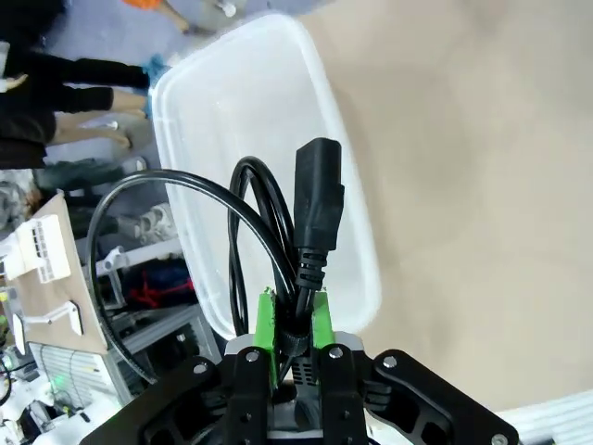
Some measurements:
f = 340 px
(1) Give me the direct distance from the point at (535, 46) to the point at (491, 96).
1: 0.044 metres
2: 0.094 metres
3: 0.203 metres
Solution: 2
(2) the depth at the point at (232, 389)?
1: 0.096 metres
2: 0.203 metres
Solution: 1
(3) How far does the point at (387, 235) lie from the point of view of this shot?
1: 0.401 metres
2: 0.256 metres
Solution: 1
